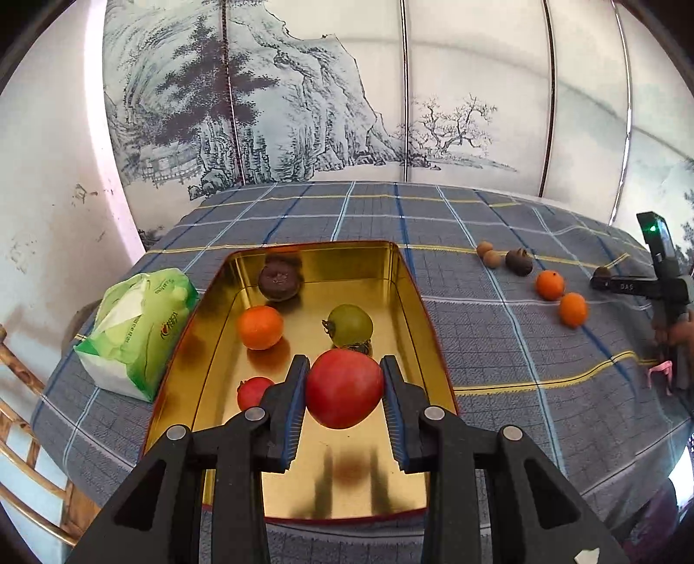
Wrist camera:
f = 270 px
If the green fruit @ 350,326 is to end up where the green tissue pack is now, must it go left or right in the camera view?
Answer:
left
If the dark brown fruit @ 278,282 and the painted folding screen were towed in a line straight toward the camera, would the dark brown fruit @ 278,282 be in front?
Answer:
yes
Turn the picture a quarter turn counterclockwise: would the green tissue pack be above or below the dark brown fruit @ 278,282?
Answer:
below
